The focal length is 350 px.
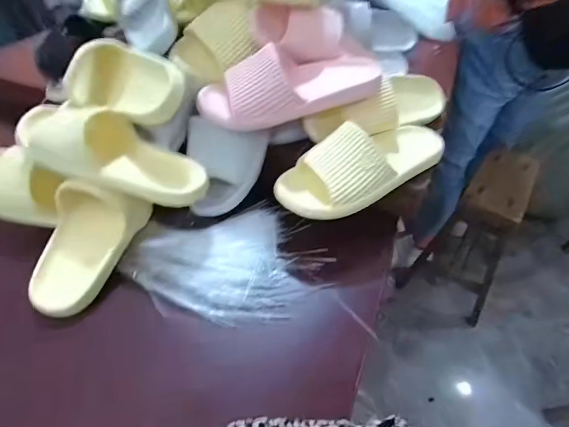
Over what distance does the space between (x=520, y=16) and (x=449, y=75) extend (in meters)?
0.174

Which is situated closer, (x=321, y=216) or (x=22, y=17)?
(x=321, y=216)

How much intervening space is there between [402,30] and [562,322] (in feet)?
4.163

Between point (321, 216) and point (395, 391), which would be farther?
point (395, 391)

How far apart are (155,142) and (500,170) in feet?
3.706

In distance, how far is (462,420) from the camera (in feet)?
3.496

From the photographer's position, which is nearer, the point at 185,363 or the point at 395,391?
the point at 185,363

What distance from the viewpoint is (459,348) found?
1228mm

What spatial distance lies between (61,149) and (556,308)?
5.485ft

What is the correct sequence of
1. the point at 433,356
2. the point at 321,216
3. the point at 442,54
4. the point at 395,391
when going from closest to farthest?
the point at 321,216, the point at 442,54, the point at 395,391, the point at 433,356

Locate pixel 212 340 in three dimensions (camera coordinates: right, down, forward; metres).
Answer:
(-0.111, 0.196, 0.537)

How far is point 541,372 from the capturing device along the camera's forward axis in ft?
3.877

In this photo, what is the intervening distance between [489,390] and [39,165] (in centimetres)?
137.2

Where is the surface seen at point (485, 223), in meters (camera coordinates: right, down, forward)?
(0.729, 0.037, 1.266)

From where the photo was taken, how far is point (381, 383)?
3.507ft

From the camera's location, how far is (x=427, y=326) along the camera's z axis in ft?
4.023

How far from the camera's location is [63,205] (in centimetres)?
47.4

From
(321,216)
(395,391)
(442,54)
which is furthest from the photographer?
(395,391)

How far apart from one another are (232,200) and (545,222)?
4.650ft

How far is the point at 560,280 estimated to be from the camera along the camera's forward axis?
1.356 metres

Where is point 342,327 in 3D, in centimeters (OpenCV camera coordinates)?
(7.7, 15.3, 46.7)

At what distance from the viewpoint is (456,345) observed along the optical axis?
1.235 m

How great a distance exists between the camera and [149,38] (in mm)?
522
